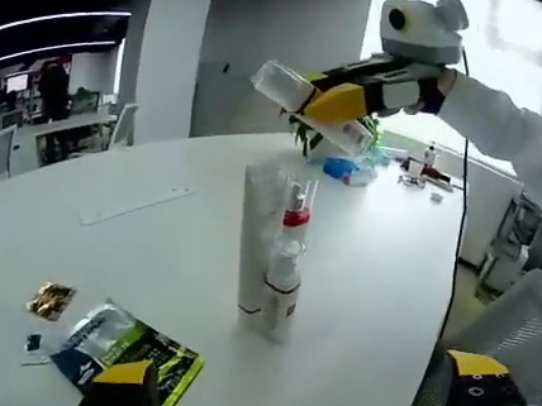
Edge to edge, how wide is the white bottle at pixel 283,281?
A: 0.018 meters
B: 0.031 meters
B
Could you estimate how far the white bottle at pixel 283,281 is from the camera?
A: 0.076 meters
B: 0.238 meters
C: 0.134 meters
D: 0.043 meters
B
